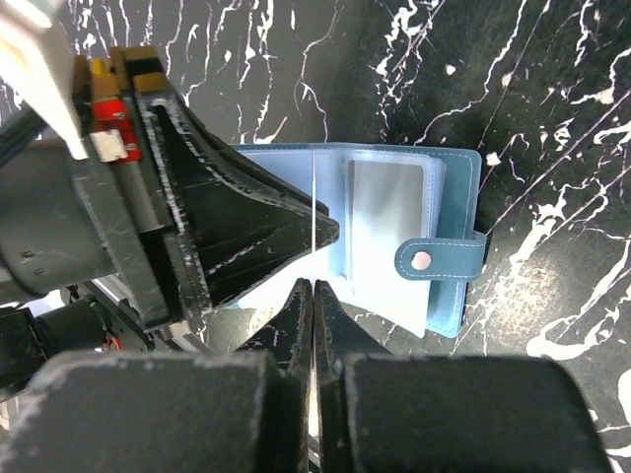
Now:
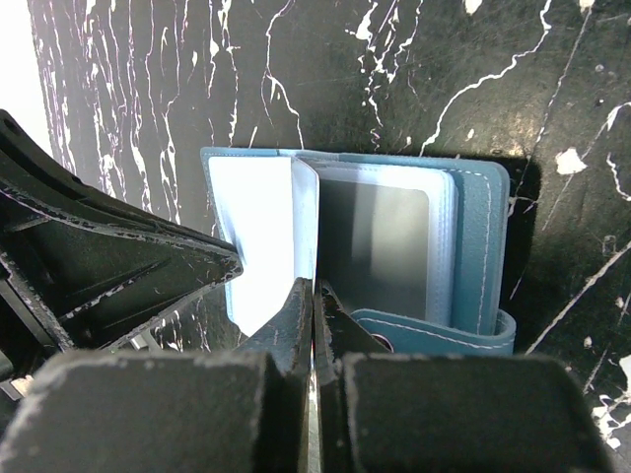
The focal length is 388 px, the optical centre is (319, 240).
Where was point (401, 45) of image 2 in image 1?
[406, 83]
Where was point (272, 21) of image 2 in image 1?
[309, 46]
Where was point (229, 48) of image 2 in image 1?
[265, 56]
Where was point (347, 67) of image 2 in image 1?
[367, 88]
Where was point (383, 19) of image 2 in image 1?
[395, 65]
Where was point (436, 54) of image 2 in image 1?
[427, 92]
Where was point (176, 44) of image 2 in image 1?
[208, 41]
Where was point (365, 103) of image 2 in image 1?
[378, 113]
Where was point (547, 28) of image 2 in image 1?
[487, 91]
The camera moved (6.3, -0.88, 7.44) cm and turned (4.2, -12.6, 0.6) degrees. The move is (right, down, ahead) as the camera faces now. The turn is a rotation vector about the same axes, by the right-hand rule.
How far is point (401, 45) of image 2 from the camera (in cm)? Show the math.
In image 1: (406, 83)
Lens distortion: small
Corrected for the turn = (406, 83) rotated by (-4.2, 12.6, -0.6) degrees = (496, 103)
Parallax in x = 496 - 401 = 95 px
Pixels from centre = 496 - 319 = 177 px
Depth = (focal length * move right - pixels from centre * move ahead) / parallax = (388 * 6.3 - 177 * 7.44) / 95 = (2444.4 - 1316.88) / 95 = 1127.52 / 95 = 11.9 cm
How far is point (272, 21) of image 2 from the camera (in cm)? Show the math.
In image 1: (309, 46)
Lens distortion: small
Corrected for the turn = (309, 46) rotated by (-4.2, 12.6, -0.6) degrees = (392, 77)
Parallax in x = 392 - 272 = 120 px
Pixels from centre = 392 - 319 = 73 px
Depth = (focal length * move right - pixels from centre * move ahead) / parallax = (388 * 6.3 - 73 * 7.44) / 120 = (2444.4 - 543.12) / 120 = 1901.28 / 120 = 15.8 cm
